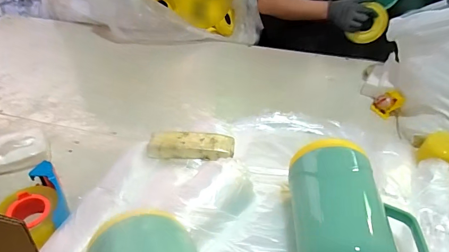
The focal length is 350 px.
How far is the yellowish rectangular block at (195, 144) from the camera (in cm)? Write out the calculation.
Endpoints: (147, 145), (234, 147)
Physical size ≈ 17.4 cm
Size in the image = √((234 − 147)² + (147 − 145)²) = 87 px
Distance = focal length × physical size ÷ size in the image = 350 × 17.4 ÷ 87 = 70.0 cm
